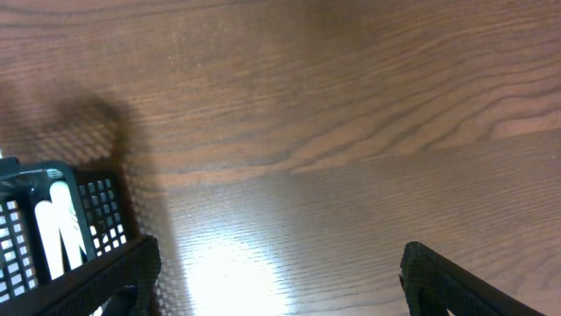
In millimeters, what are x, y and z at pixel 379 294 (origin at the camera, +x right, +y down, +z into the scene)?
(117, 157, 323)

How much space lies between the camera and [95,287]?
0.067m

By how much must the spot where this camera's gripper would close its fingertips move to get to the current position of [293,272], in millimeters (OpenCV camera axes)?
(18, 96, 227)

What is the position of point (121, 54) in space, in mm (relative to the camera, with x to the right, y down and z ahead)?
(-172, -112, 310)

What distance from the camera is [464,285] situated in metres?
0.065

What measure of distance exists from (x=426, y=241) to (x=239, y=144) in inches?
9.32

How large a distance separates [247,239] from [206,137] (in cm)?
12.3

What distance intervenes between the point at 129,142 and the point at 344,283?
289 mm

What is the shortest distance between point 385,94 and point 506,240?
0.215 m

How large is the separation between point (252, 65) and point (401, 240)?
25.6 centimetres

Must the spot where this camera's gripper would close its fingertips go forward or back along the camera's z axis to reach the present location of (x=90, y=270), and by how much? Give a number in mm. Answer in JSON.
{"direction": "back", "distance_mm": 23}

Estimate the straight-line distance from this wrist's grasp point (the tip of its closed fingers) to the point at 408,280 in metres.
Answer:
0.042

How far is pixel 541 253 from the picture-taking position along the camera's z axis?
31.8cm

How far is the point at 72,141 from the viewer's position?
12.43 inches

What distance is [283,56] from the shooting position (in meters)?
0.309

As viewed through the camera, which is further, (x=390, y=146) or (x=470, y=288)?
(x=390, y=146)

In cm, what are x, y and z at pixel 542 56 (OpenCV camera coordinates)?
(28.7, -10.9, 30.7)

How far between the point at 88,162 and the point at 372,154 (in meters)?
0.316

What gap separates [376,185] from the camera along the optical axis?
12.44 inches

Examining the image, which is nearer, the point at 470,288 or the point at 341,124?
the point at 470,288

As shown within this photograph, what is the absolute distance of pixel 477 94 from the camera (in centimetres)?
30.9

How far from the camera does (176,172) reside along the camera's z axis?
317 millimetres

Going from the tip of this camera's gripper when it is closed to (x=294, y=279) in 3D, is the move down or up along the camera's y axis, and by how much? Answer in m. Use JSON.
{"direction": "down", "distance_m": 0.105}

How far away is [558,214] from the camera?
316 mm

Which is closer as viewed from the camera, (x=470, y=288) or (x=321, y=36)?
(x=470, y=288)
